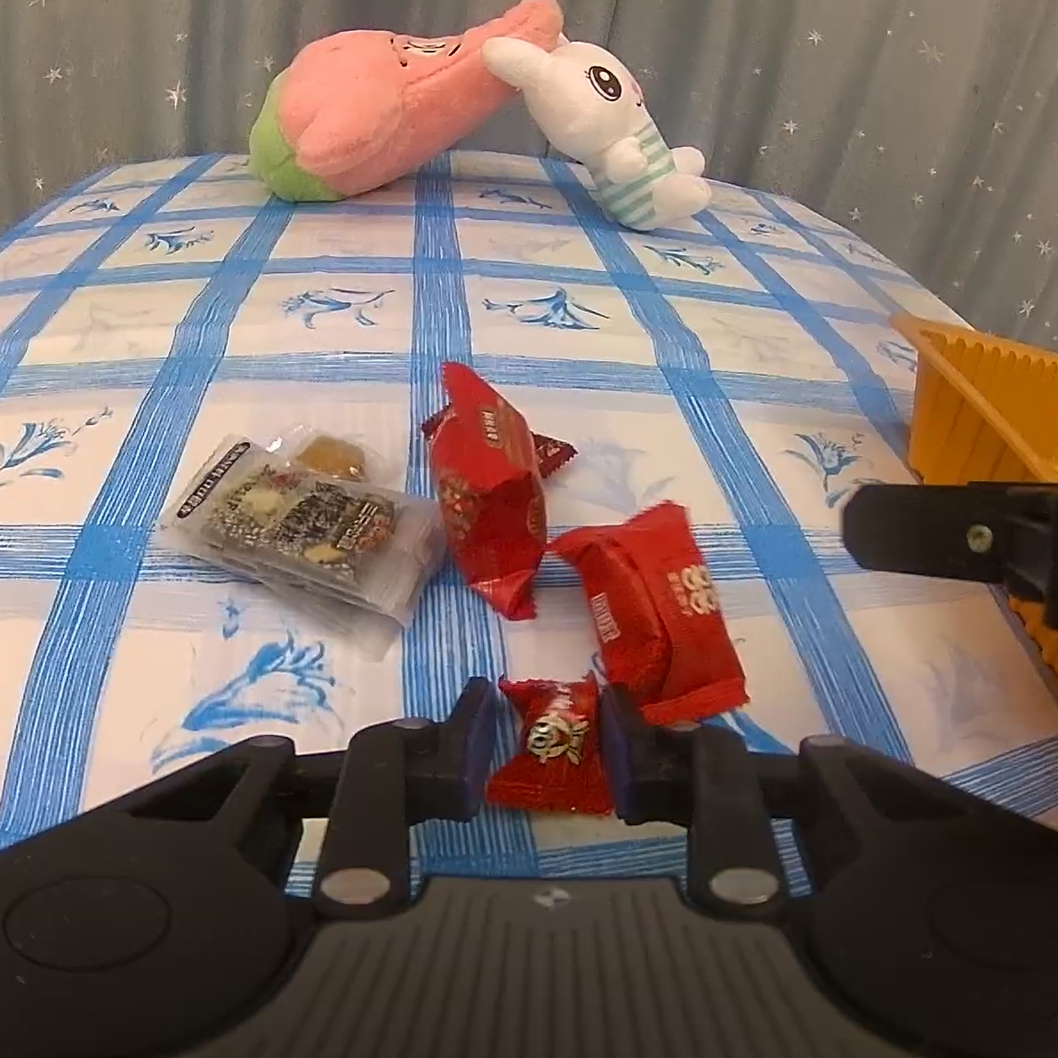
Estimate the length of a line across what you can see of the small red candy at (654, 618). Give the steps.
Physical size: about 3.5 cm
Edge pixels: (598, 640), (717, 594)
Apparent size = sqrt((717 - 598)^2 + (640 - 594)^2) = 128 px
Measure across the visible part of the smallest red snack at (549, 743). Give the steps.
Physical size: about 3.2 cm
Edge pixels: (549, 680), (549, 811)
Apparent size = 811 - 680 = 131 px
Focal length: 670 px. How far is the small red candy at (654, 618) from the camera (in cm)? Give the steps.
Distance = focal length * physical size / apparent size = 670 * 3.5 / 128 = 18.3 cm
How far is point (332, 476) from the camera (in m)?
0.199
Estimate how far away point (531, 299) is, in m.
0.345
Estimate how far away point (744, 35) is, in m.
0.585
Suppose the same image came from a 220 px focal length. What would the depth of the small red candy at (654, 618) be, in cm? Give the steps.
Distance = focal length * physical size / apparent size = 220 * 3.5 / 128 = 6.0 cm
